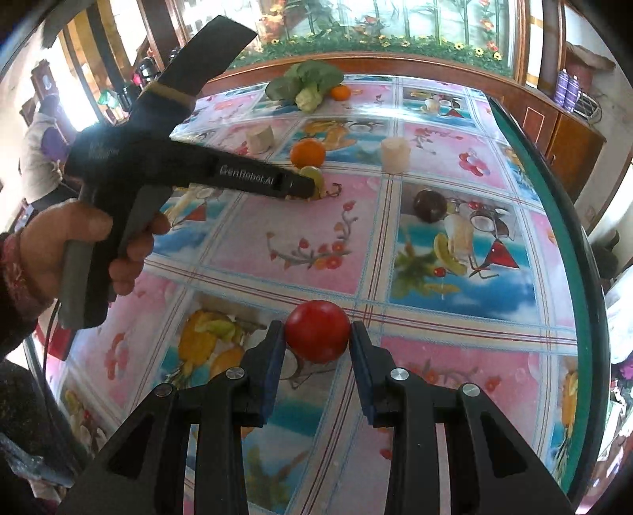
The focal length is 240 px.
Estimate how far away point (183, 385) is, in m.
0.135
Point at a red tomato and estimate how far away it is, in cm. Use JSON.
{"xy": [317, 328], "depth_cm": 10.7}
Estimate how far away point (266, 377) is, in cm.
7.6
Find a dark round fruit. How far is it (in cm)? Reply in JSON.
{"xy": [429, 204], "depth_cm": 16.9}
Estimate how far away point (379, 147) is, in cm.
25.1
